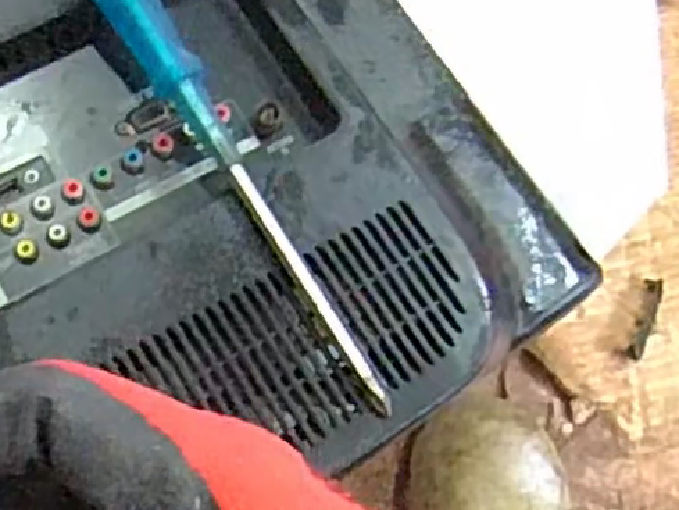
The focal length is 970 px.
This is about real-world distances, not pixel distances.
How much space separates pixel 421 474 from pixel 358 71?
34.6cm

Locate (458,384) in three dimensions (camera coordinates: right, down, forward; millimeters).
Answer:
(41, 47, 369)

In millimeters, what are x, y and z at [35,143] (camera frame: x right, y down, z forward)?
(-127, -46, 389)

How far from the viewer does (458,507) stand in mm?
666

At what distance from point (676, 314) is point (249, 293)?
51.4 cm

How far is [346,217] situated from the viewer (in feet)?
1.26

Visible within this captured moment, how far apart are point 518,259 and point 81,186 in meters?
0.18

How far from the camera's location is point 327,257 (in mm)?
375

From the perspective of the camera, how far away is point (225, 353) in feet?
1.17

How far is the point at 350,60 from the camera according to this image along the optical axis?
1.465 ft

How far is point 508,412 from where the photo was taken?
2.305 ft

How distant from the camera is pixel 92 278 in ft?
1.17

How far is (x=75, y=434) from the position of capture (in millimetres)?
192

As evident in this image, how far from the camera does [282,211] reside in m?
0.38

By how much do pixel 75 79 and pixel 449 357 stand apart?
0.628 ft

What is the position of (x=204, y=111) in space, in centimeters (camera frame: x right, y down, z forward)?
(-5.4, -5.6, 37.2)
